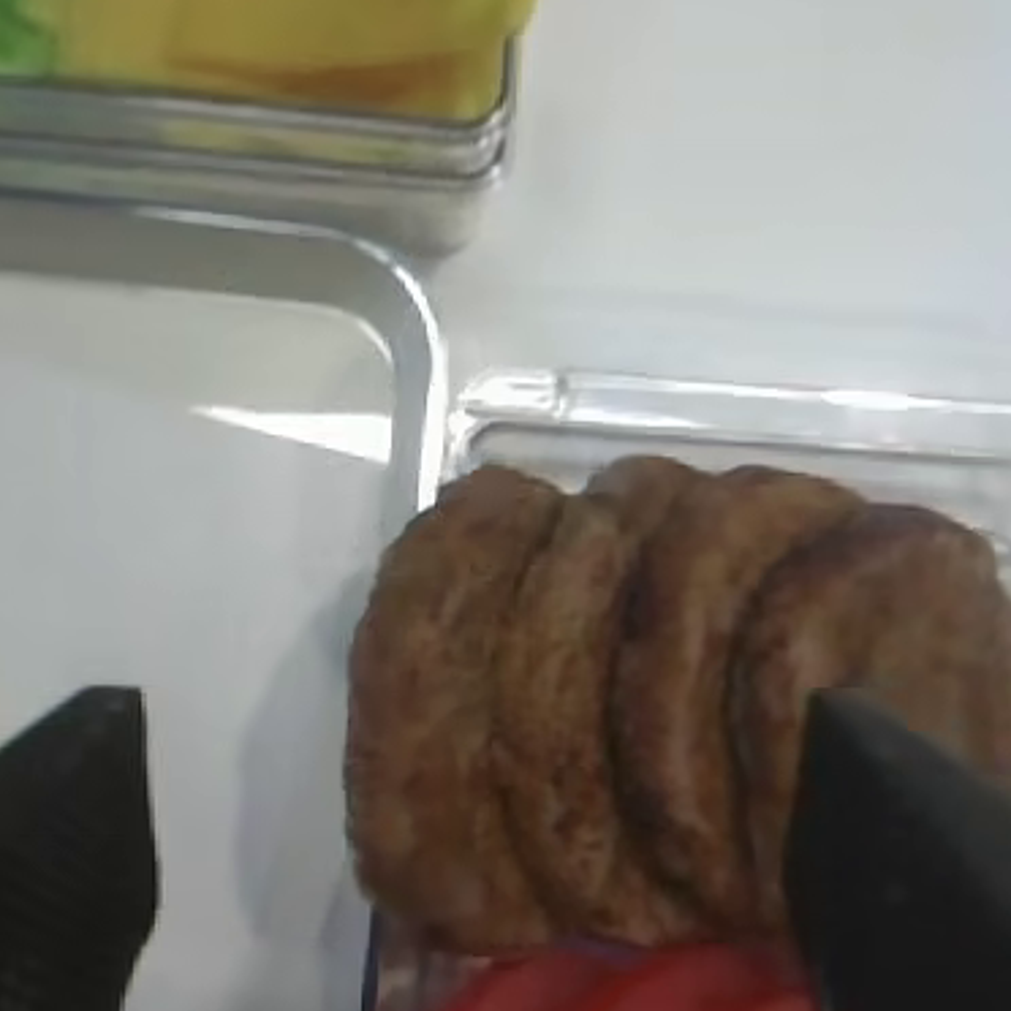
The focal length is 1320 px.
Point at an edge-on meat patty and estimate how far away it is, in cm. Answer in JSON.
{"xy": [428, 835], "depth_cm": 21.0}
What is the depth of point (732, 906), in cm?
23.2
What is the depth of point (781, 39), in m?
0.317
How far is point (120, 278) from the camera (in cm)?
30.0
